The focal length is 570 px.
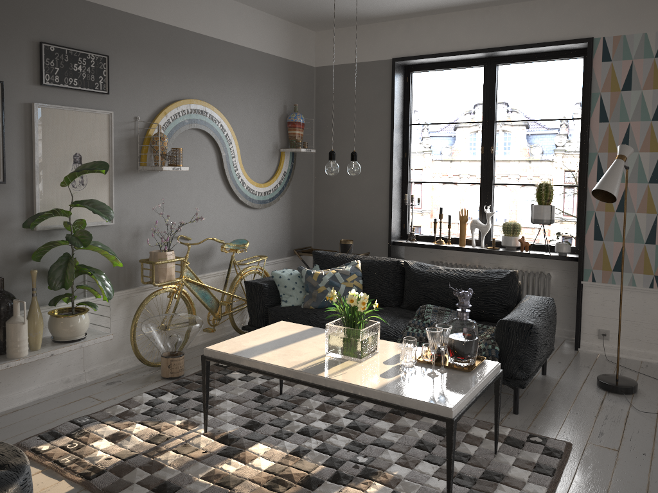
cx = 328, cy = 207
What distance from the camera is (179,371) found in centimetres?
405

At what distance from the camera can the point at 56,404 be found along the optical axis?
11.7ft

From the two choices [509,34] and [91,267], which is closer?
[91,267]

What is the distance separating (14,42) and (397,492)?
3.32 m

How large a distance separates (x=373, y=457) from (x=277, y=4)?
390 cm

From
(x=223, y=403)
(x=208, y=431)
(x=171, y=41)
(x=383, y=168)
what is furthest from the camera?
(x=383, y=168)

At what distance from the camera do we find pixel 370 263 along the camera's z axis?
4695 mm

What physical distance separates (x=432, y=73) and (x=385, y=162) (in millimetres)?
33905

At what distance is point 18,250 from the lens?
3.53 metres

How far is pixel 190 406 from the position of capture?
11.6 ft

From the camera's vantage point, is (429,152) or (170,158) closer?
(170,158)

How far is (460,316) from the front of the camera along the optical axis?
291cm

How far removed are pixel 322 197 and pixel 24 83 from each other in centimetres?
331

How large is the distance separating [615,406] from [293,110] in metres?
3.78

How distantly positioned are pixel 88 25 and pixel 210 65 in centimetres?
117

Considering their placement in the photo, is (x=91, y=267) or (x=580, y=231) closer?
(x=91, y=267)

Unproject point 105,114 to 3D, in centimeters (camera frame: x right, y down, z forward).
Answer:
(-157, -65, 398)

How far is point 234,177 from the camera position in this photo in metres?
5.12

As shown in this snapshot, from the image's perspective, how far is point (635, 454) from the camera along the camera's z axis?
305cm

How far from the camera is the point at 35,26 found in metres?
3.55

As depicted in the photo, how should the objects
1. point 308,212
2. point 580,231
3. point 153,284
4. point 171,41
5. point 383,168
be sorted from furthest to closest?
1. point 308,212
2. point 383,168
3. point 580,231
4. point 171,41
5. point 153,284

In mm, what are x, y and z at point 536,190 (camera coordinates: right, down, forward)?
(1834, -148, 5017)

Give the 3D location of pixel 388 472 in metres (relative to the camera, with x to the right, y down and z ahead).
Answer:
(0.29, 1.30, 2.79)
